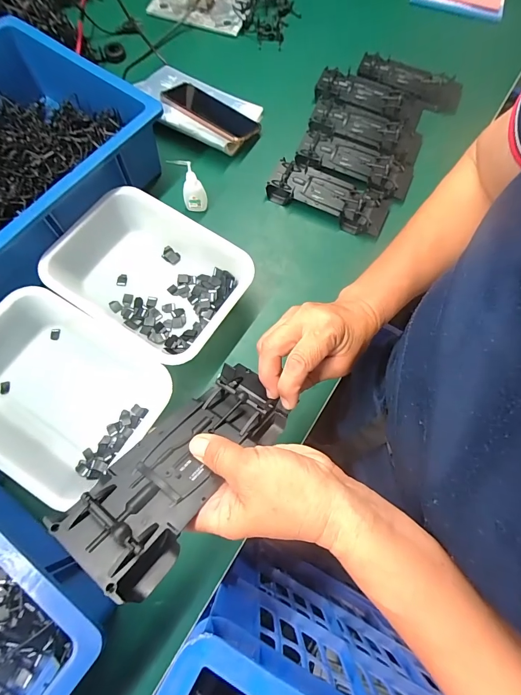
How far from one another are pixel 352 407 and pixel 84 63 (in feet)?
2.02

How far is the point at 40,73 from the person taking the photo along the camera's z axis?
1.897ft

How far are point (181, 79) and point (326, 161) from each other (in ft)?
1.05

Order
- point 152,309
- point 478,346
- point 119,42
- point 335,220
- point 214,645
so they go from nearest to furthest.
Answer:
point 478,346, point 214,645, point 152,309, point 335,220, point 119,42

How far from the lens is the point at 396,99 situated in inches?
25.05

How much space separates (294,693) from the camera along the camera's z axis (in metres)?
0.27

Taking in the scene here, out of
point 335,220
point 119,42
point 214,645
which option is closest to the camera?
point 214,645

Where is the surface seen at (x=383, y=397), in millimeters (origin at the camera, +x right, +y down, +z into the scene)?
(129, 52, 366)

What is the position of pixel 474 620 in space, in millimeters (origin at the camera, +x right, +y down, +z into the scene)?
(122, 156, 199)

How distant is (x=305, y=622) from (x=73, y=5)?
1.14 m

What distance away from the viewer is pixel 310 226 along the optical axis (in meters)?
0.56

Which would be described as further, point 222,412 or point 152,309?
point 152,309

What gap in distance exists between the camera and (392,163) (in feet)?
1.92

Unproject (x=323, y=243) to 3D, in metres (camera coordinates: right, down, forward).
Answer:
(0.101, -0.167, 0.558)

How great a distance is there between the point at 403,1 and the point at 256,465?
1.07m

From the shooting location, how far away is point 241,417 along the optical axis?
0.29m

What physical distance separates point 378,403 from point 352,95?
58.8 cm

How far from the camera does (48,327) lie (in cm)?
48.5

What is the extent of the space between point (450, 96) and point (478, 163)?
19.98 inches

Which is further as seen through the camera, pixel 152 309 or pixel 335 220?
pixel 335 220

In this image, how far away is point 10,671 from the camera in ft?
1.19

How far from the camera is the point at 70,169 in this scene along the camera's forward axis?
1.441 ft

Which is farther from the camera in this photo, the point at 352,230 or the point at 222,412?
the point at 352,230
